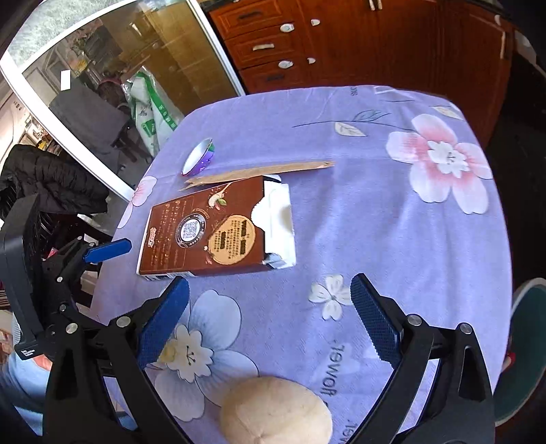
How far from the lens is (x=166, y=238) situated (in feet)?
0.764

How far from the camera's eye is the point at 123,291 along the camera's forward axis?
0.816ft

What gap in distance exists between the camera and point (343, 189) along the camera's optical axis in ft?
0.698

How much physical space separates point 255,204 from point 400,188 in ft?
0.514

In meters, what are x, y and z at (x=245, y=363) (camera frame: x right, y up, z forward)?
(-0.023, -0.131, 0.159)

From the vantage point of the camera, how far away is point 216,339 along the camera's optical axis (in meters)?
0.178

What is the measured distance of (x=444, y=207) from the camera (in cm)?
16.4

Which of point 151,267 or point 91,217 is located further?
point 91,217

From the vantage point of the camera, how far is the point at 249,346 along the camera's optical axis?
0.167 meters

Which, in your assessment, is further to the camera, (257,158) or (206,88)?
(206,88)

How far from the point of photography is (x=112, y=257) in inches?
7.31

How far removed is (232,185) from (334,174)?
11.6cm

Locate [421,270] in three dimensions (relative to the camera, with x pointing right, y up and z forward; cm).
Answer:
(13.6, -4.5, 14.9)

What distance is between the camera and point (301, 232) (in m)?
0.206

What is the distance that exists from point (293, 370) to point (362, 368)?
0.058m

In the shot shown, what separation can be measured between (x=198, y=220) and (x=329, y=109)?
0.249 meters

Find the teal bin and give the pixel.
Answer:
(525, 351)

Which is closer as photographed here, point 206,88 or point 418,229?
point 418,229
